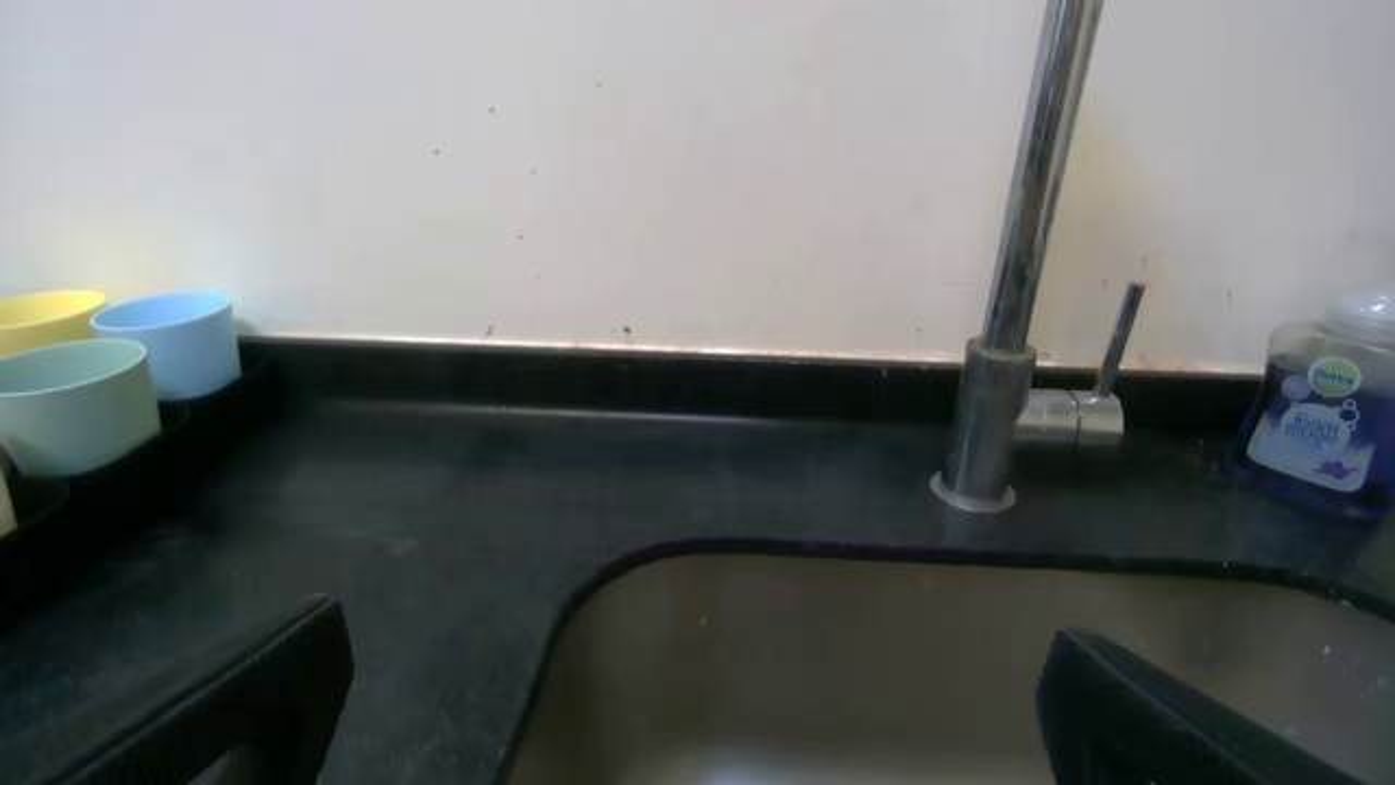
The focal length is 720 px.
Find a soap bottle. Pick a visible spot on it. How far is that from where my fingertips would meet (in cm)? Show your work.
Where the fingertips would meet: at (696, 652), depth ≈ 9.7 cm
Soap bottle: at (1324, 415), depth ≈ 41.0 cm
Forward = object depth − fingertip depth = 41.0 − 9.7 = 31.3 cm
Right of the fingertips ≈ 36.4 cm
Down from the fingertips ≈ -2.5 cm
Distance = √(forward² + right² + down²) = √(31.3² + 36.4² + (-2.5)²) = 48.1 cm
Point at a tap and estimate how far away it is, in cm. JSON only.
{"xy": [1025, 284], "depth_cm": 37.1}
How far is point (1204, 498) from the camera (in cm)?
42.7
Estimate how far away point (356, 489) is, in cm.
44.0
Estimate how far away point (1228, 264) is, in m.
0.464
